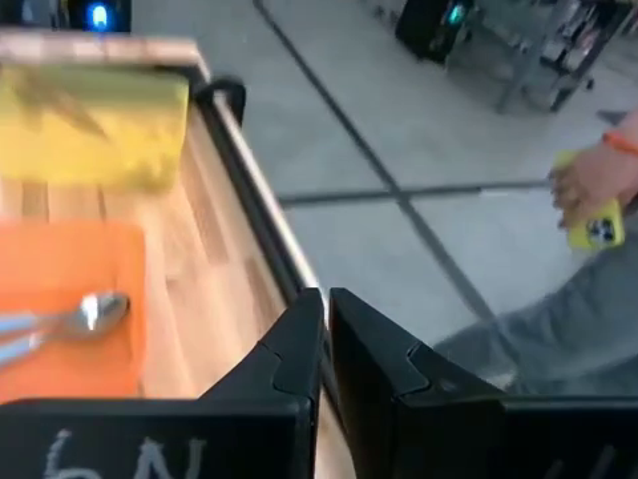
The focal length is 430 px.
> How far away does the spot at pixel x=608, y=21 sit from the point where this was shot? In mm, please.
2865
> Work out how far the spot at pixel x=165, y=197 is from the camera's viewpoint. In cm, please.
44.3
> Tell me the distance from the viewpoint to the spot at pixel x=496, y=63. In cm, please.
344.6
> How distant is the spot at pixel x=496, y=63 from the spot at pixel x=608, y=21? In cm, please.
74.9
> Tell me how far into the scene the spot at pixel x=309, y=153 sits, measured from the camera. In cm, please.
207.6
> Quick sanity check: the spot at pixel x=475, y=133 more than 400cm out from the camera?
Nope.
